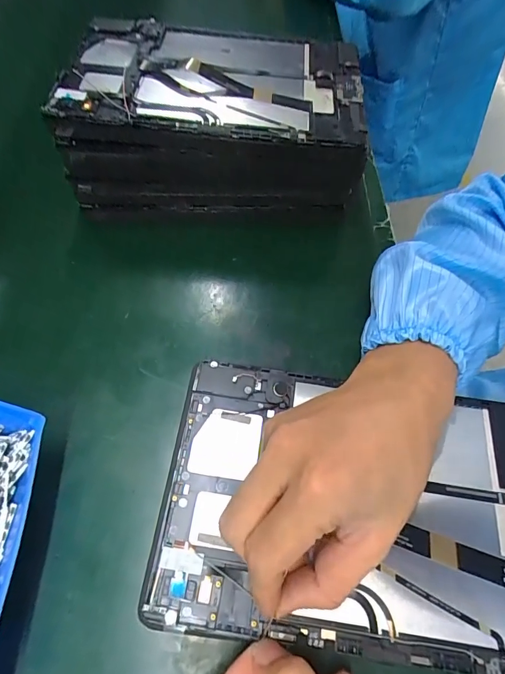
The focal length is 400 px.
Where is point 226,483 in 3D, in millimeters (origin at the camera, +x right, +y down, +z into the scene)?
(-16, 88, 240)

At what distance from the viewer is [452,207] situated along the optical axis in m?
0.308

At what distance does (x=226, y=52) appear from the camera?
36.1 centimetres

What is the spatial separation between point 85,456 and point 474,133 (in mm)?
1031

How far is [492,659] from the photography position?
20.2cm

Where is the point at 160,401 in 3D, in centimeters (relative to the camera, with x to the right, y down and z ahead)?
(-6.8, 4.7, 29.2)

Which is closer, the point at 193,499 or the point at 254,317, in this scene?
the point at 193,499

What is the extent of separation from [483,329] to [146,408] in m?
0.228

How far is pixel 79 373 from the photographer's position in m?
0.299

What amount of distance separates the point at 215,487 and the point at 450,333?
166 mm

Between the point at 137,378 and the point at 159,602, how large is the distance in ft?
0.474

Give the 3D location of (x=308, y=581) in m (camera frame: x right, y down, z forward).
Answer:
(0.027, 0.117, 0.190)

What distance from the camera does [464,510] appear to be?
23.7 cm

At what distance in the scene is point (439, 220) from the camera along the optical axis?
0.323 m

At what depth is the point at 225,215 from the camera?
36.8 centimetres

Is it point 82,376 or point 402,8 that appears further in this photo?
point 402,8

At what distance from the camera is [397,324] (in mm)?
249

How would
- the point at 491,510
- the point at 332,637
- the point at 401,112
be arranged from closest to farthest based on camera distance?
the point at 332,637
the point at 491,510
the point at 401,112

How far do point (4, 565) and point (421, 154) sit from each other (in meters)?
1.021

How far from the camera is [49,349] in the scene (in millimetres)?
310

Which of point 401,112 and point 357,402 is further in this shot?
point 401,112

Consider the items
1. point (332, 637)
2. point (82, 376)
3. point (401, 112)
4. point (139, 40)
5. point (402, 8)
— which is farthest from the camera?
point (401, 112)

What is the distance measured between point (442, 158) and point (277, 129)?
0.807 m
